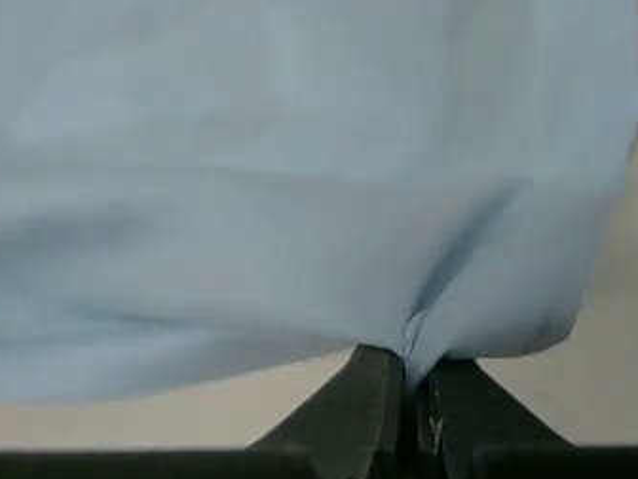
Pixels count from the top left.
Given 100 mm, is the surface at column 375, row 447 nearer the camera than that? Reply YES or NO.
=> YES.
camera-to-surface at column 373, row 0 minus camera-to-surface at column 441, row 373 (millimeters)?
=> 134 mm farther.
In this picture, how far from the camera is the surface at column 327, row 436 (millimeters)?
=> Its depth is about 84 mm.
